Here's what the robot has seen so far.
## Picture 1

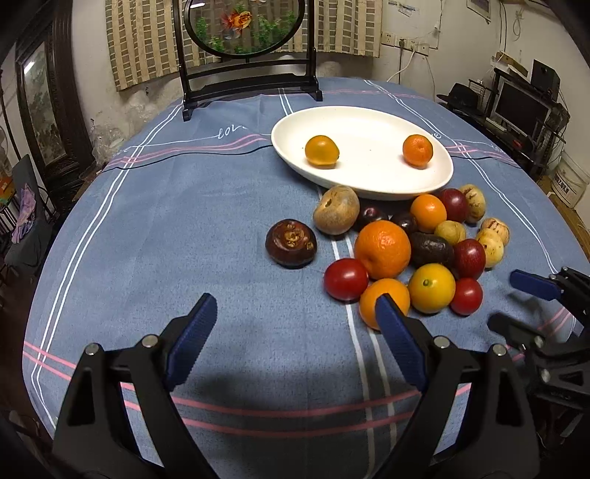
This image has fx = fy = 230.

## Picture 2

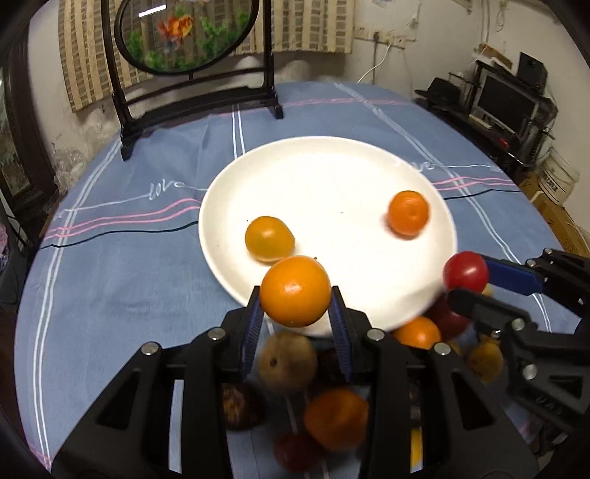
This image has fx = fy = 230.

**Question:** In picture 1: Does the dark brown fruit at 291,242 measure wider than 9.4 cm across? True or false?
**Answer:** False

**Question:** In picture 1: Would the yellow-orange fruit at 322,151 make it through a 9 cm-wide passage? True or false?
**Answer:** True

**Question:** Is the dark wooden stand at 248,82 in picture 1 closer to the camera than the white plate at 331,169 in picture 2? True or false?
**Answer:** False

